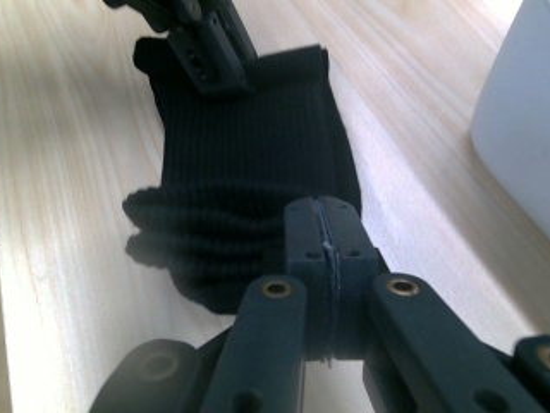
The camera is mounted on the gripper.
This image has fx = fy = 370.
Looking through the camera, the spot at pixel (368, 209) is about 16 centimetres away.
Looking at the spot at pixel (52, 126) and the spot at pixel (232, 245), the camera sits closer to the spot at pixel (232, 245).
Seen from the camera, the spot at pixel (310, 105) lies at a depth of 17 centimetres.
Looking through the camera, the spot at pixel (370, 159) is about 17 centimetres away.
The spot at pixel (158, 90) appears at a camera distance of 19 centimetres.
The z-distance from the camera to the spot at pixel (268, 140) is 17 centimetres.
